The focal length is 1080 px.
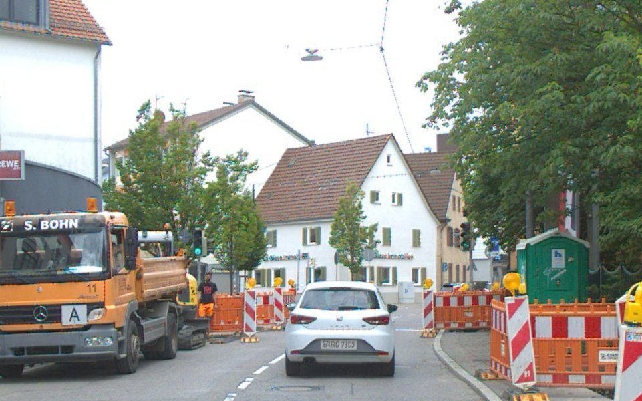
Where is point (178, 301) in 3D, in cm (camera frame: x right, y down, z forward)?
(-292, 196, 2200)

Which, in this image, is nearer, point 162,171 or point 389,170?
point 162,171

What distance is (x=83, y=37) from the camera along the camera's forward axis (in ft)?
136

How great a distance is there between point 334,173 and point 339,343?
57.7m

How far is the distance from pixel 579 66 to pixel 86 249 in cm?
940

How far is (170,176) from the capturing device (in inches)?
1670

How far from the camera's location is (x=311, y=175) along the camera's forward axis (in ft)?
247

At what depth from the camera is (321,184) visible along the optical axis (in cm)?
7355

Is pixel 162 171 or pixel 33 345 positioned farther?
pixel 162 171

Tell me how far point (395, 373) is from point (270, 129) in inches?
2487

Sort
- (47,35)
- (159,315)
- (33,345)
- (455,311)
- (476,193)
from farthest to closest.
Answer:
(47,35)
(455,311)
(476,193)
(159,315)
(33,345)

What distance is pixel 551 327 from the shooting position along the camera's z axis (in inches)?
534

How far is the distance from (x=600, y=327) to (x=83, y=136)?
3096 cm

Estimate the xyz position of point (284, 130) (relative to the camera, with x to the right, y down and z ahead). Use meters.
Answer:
(-2.68, -4.90, 79.91)

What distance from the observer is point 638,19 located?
760 inches

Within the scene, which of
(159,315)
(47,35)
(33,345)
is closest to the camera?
(33,345)

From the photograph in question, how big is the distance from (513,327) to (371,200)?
57.9 metres

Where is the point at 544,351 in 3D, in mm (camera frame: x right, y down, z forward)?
(3258, 2096, 15674)

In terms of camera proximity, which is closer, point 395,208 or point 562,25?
point 562,25

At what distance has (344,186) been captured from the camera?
71.6 metres

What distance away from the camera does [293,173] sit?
3040 inches

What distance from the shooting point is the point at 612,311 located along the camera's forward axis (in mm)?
15908

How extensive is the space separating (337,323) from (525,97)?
20.1 feet
